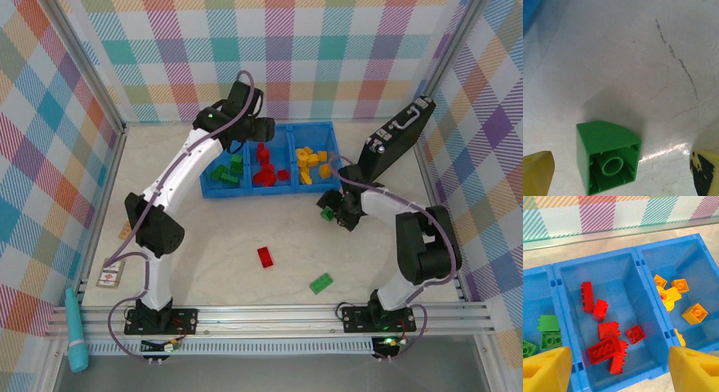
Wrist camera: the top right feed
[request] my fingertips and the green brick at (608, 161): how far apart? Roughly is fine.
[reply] I'd put it at 1 centimeter.
